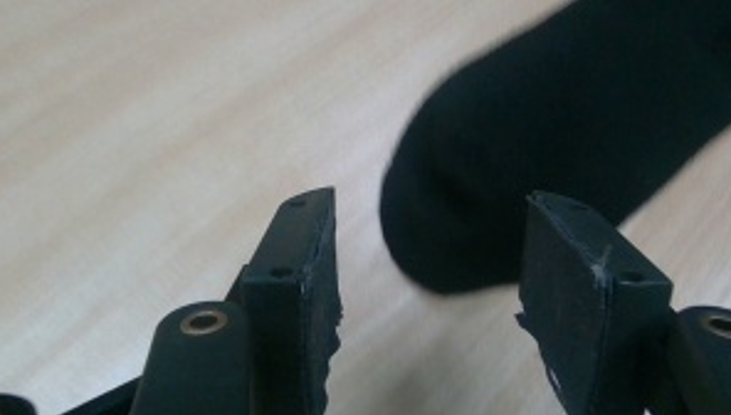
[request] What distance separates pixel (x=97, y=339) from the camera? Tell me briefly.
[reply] 14.3 centimeters or so.
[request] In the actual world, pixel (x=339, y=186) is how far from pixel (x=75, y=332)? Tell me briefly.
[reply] Straight line: 8.4 centimeters.
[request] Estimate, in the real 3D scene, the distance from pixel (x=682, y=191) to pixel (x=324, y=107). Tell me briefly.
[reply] Roughly 12.1 centimeters in a straight line.
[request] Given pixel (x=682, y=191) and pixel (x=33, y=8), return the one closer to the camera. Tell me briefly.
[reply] Pixel (x=682, y=191) is closest.
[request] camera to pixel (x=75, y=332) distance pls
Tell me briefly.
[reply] Maybe 14.5 centimeters.
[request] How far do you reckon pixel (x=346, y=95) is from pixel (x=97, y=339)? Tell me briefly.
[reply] I'd say 11.1 centimeters.
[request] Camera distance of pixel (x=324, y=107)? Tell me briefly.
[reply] About 19.0 centimeters from the camera.
